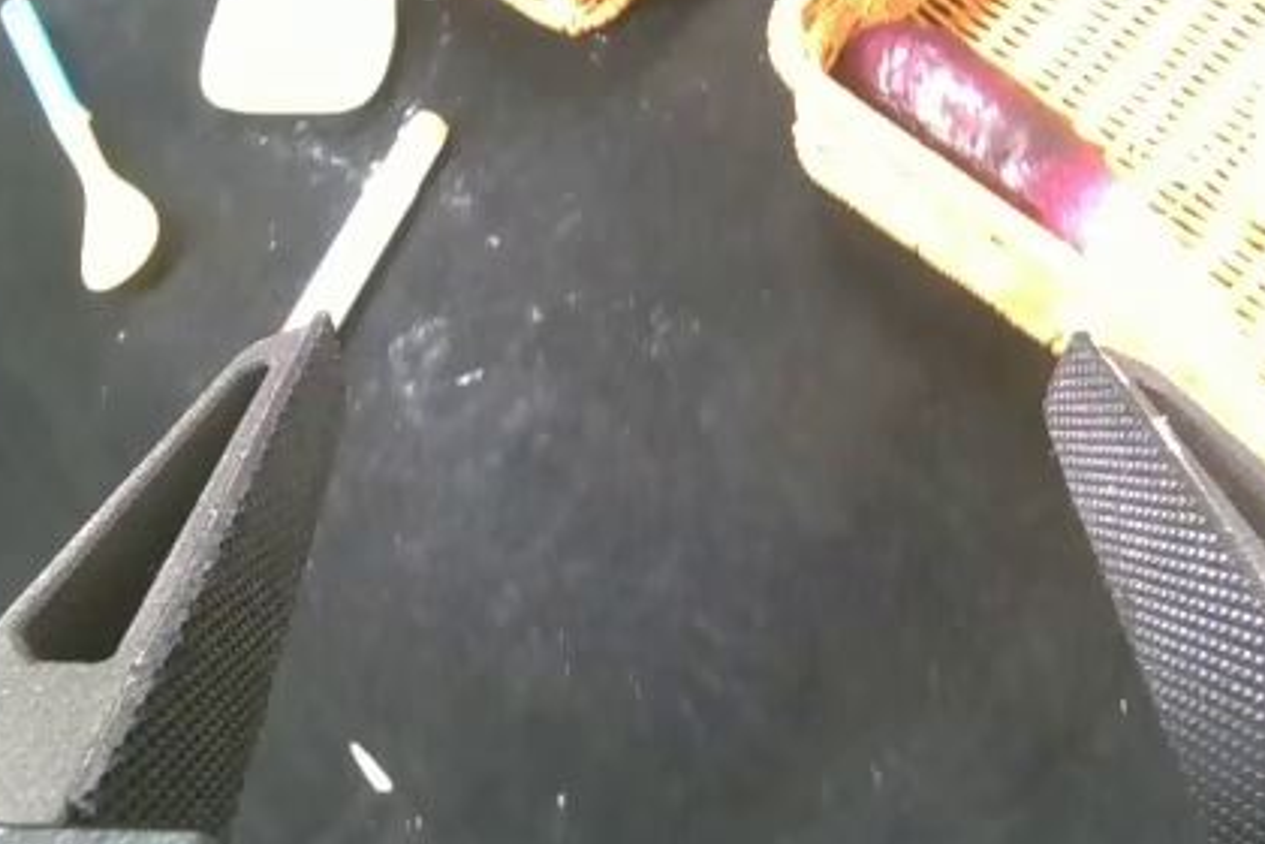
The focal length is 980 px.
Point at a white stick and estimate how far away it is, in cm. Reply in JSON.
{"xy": [365, 236], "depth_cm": 40.7}
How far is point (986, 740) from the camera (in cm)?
30.3
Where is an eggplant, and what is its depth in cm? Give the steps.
Position in the image: (920, 76)
Edges: (858, 32), (1112, 210)
Size in the image = √((1112 - 858)² + (210 - 32)²) = 310 px
True size ≈ 9.8 cm
Distance from the camera = focal length × true size / size in the image = 980 × 9.8 / 310 = 31.0 cm
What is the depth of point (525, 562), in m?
0.360
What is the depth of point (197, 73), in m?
0.463
